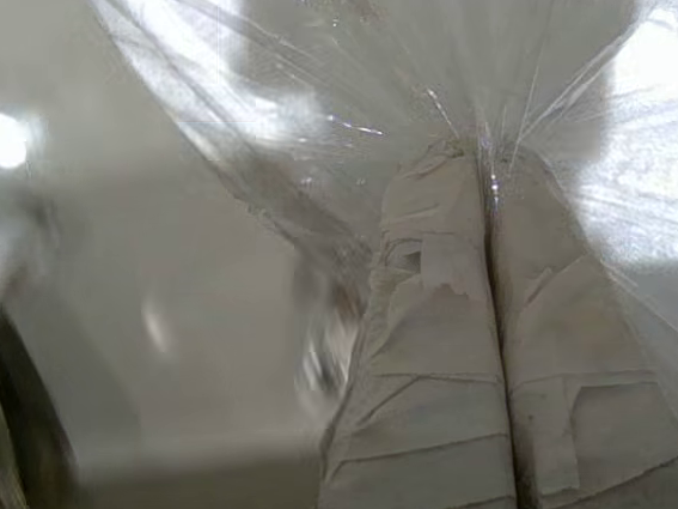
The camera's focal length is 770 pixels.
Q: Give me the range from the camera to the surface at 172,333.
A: 0.519 m
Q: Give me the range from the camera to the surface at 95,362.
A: 0.540 m
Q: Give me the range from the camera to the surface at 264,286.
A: 0.493 m
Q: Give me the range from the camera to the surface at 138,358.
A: 0.532 m
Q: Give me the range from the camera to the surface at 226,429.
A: 0.542 m
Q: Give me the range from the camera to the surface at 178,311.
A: 0.512 m
